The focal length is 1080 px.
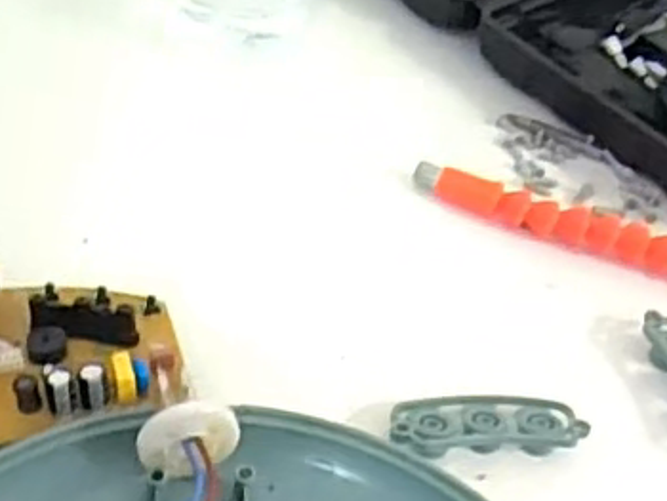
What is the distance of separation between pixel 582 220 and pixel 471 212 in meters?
0.046

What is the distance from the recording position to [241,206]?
1.534 feet

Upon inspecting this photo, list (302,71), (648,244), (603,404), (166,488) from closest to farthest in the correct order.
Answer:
(166,488), (603,404), (648,244), (302,71)

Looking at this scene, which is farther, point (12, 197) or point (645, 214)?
point (645, 214)

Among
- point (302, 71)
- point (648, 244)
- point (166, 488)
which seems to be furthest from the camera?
point (302, 71)

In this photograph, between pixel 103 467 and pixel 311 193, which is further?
pixel 311 193

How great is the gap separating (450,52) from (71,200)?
0.213 meters

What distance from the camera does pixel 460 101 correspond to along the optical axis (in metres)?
0.532

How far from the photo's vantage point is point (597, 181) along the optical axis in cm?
50.7

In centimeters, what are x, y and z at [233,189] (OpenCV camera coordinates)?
(-4.4, -2.7, 47.4)

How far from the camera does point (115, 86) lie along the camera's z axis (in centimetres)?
50.1

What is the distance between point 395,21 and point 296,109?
0.089m

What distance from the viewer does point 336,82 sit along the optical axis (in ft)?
1.724

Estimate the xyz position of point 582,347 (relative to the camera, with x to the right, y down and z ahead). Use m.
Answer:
(0.098, 0.038, 0.440)

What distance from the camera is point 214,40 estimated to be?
53.1 centimetres

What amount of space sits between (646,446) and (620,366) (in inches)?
1.42

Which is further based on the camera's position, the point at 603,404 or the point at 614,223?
the point at 614,223

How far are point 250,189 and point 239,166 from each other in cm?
1.5

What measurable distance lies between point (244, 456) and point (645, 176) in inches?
9.94

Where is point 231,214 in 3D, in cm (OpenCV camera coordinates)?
(-4.4, -1.6, 46.3)

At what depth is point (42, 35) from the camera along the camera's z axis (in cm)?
51.9

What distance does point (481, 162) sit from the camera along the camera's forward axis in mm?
504

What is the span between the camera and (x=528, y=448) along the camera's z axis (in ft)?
1.311
